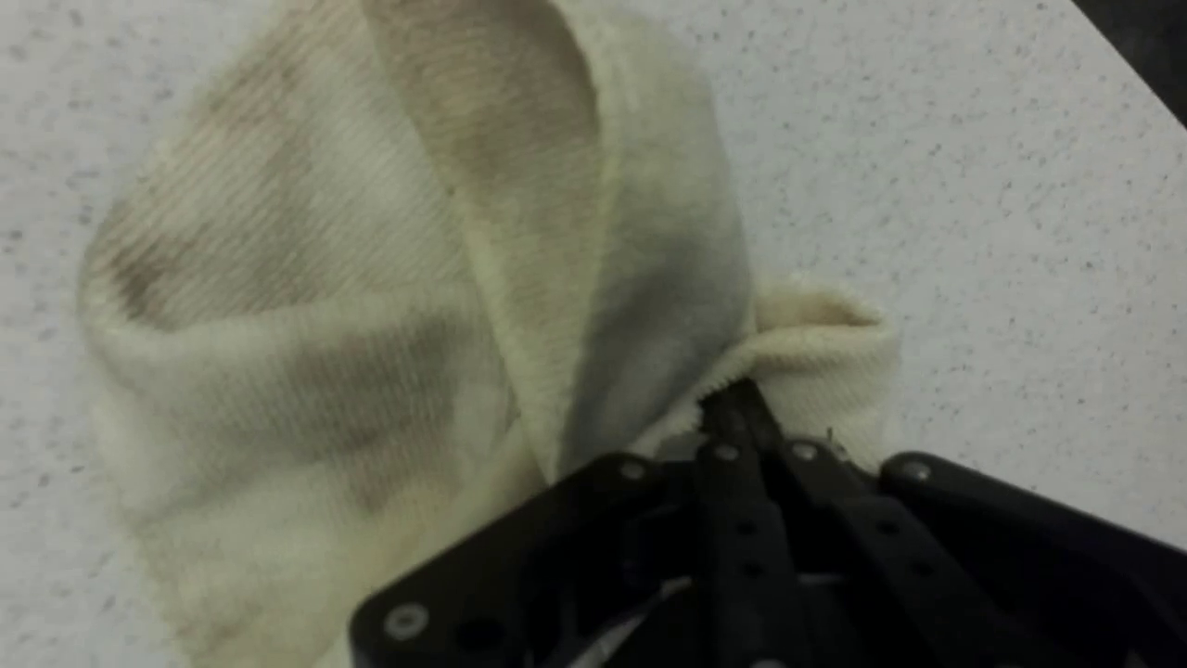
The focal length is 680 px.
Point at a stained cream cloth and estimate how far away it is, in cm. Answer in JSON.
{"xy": [399, 353], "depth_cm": 14.8}
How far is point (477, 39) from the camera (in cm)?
13.3
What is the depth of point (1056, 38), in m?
0.18
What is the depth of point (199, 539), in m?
0.15
